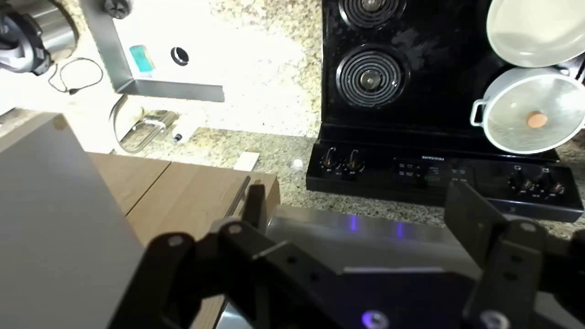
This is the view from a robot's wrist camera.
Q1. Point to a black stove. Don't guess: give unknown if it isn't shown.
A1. 425,92

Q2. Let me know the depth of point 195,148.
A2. Depth: 51 in.

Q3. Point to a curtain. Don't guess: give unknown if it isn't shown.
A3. unknown

